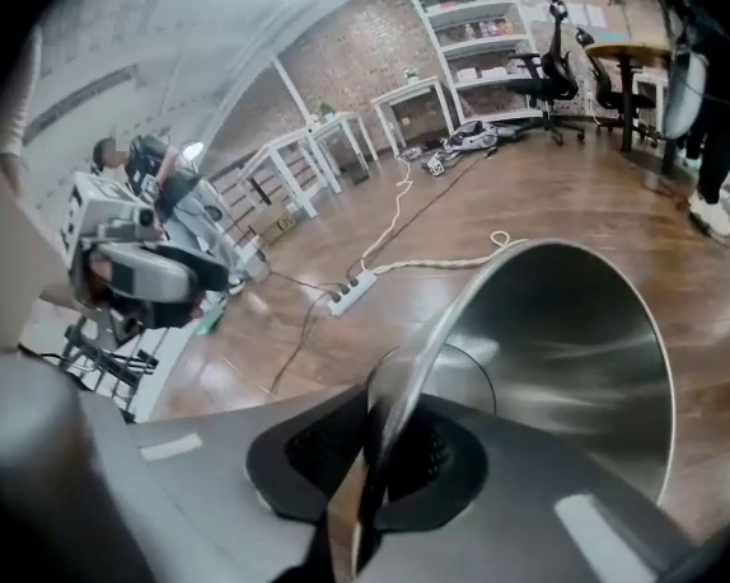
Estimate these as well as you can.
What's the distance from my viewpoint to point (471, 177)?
0.891 metres.
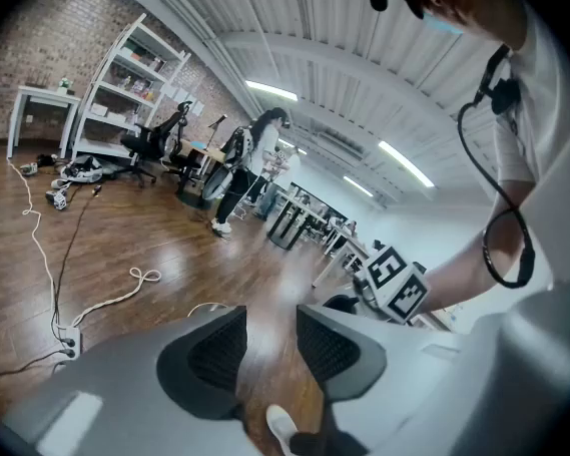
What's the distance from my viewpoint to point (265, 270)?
1.481 metres.
